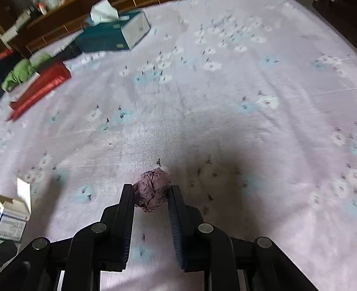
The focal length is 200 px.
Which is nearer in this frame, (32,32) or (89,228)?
(89,228)

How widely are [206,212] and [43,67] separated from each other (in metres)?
0.486

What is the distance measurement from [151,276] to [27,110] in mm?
382

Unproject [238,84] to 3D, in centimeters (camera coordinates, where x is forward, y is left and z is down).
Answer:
(22.5, -7.5, -7.3)

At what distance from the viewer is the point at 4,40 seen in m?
0.707

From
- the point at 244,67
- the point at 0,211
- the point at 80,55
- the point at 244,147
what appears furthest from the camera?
the point at 80,55

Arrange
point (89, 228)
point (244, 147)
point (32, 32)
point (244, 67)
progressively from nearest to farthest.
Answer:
point (89, 228)
point (244, 147)
point (244, 67)
point (32, 32)

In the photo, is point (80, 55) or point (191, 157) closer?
point (191, 157)

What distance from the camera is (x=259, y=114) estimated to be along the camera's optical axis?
0.642 feet

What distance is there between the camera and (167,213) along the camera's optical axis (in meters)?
0.163

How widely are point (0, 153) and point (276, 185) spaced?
0.439 metres

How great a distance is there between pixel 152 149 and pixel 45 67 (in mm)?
388

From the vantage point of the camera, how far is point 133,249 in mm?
149

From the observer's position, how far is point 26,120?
292 millimetres

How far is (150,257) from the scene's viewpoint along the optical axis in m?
0.143

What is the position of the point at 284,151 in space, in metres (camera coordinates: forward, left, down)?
(0.168, -0.102, 0.006)

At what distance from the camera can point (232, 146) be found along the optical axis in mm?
183

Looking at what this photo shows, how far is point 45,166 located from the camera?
0.219 metres

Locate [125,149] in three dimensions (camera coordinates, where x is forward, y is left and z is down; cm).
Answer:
(20.8, 5.8, 0.4)

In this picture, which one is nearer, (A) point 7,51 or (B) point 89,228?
(B) point 89,228

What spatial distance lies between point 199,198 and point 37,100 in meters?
0.363

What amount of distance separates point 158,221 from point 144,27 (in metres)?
0.349

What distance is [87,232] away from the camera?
0.069m
